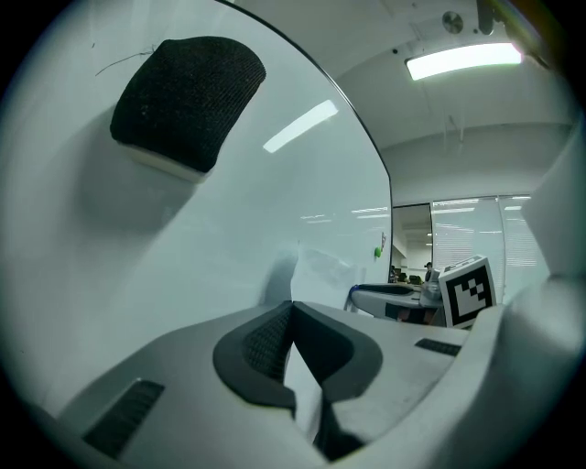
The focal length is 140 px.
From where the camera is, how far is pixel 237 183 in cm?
9.3

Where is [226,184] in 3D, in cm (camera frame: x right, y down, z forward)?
(-4.6, -3.5, 8.8)

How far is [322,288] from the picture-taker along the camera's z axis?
0.161 m

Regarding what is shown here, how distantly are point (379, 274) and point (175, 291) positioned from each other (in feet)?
1.420

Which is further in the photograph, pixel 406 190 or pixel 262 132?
pixel 406 190

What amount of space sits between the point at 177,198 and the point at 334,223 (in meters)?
0.168

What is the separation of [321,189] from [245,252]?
0.116 metres

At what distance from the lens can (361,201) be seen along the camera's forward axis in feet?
0.815

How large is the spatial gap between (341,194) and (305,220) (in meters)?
0.093

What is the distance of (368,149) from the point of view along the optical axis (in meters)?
0.317

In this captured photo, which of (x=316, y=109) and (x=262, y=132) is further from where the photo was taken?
(x=316, y=109)

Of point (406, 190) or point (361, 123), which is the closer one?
point (361, 123)

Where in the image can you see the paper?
(307,372)

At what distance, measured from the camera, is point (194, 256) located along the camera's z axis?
0.075m

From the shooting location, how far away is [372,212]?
0.972 feet

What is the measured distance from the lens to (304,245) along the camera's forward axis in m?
0.140

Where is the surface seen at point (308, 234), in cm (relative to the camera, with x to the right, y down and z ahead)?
(1.5, 0.0, 14.3)

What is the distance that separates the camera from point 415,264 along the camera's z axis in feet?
10.500
